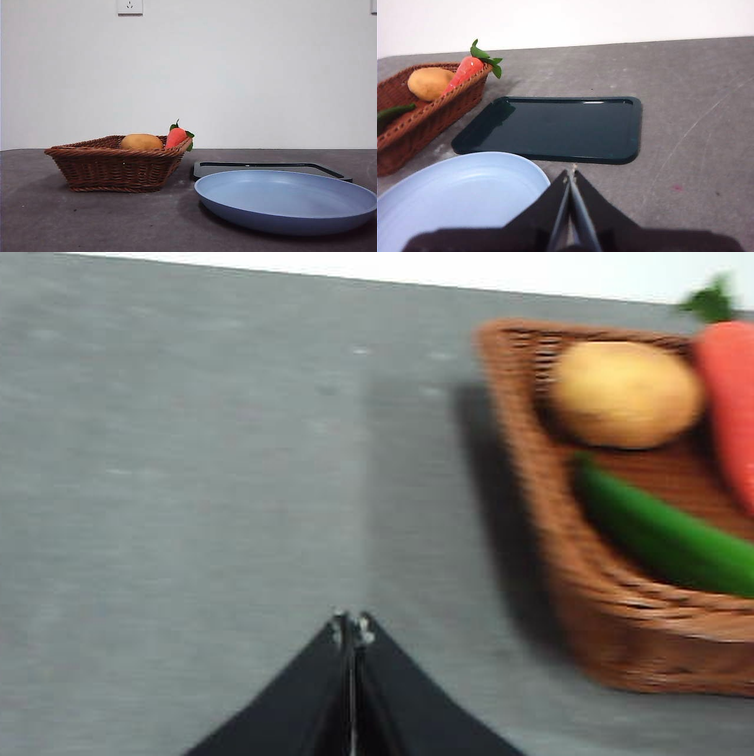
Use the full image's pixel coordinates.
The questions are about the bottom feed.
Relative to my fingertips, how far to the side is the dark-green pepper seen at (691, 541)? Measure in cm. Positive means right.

14.6

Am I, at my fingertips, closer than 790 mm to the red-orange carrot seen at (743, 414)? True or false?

true

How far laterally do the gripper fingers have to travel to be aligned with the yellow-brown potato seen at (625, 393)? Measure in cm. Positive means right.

15.0

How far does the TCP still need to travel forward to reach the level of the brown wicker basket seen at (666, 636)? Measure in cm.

9.1

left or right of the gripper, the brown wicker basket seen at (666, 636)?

right

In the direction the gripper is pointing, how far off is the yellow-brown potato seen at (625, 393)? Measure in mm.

286

